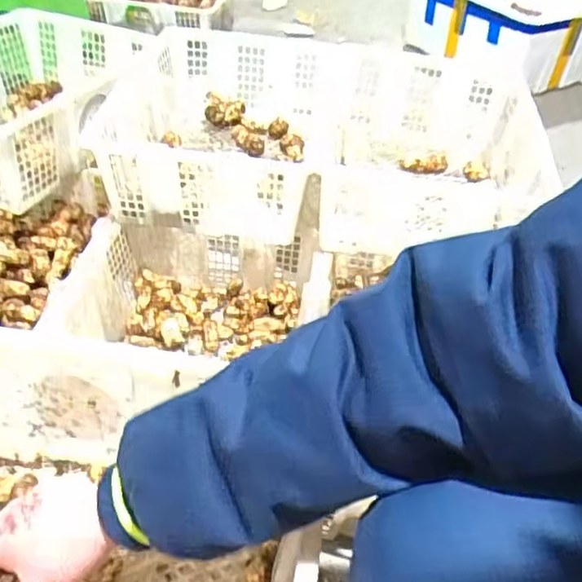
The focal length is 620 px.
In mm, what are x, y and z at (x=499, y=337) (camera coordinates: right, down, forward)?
(97, 21, 287)

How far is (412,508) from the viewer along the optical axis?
33.6 cm

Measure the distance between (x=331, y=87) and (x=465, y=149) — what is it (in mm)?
336

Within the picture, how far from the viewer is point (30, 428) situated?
60.7cm

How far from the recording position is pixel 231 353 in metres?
0.99

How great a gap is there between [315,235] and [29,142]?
488 millimetres

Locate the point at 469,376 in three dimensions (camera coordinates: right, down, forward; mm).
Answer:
(87, 42, 302)

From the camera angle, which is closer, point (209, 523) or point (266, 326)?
point (209, 523)

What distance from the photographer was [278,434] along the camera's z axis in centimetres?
34.8

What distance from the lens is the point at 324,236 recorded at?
3.135ft

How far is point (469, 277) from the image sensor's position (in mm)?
303

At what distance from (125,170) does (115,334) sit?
0.27 meters

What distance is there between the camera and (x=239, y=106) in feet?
4.00

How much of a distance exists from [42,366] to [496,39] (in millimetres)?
1562

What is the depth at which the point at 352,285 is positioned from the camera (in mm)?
1015

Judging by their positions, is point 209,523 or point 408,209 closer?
point 209,523

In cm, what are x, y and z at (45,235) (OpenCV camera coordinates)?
(-43.3, -9.8, 108.8)

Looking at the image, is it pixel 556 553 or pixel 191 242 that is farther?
pixel 191 242

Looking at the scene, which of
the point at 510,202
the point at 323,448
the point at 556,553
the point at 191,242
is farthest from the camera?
the point at 191,242

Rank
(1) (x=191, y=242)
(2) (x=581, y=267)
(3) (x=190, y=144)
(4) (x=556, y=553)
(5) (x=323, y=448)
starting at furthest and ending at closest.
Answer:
1. (3) (x=190, y=144)
2. (1) (x=191, y=242)
3. (5) (x=323, y=448)
4. (4) (x=556, y=553)
5. (2) (x=581, y=267)

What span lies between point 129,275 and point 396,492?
0.80 m

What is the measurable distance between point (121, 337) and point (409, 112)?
0.71 meters

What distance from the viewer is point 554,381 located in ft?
0.91
